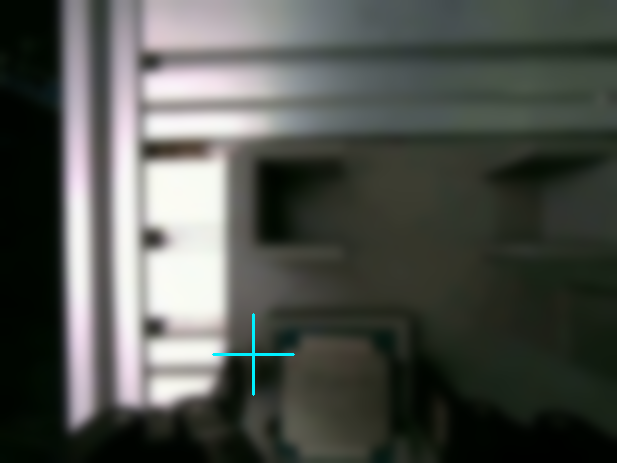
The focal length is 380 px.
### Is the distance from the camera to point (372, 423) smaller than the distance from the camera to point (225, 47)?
Yes.

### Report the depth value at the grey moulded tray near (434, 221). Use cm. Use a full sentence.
The grey moulded tray near (434, 221) appears at a camera distance of 16.2 centimeters.

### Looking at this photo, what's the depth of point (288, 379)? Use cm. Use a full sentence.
The range from the camera to point (288, 379) is 14.8 centimeters.

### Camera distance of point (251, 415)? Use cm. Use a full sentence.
The range from the camera to point (251, 415) is 16.1 centimeters.

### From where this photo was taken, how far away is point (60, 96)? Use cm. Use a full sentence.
Point (60, 96) sits 99.8 centimeters from the camera.

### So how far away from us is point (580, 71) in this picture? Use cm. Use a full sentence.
The depth of point (580, 71) is 16.7 centimeters.

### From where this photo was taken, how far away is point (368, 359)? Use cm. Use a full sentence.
In this image, the depth of point (368, 359) is roughly 14.7 centimeters.

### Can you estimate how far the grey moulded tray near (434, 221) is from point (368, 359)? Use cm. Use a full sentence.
distance from point (368, 359) to the grey moulded tray near (434, 221) is roughly 6.3 centimeters

